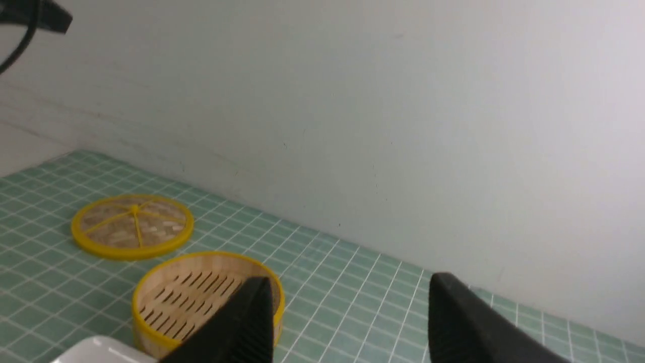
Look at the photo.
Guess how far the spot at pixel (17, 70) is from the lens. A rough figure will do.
118 cm.
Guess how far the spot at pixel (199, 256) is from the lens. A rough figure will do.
78 cm.
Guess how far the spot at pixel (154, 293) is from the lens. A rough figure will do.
72 cm.
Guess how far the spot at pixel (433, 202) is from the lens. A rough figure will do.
88 cm.
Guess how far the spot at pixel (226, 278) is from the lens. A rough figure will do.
79 cm.
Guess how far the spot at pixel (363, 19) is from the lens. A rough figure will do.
79 cm.
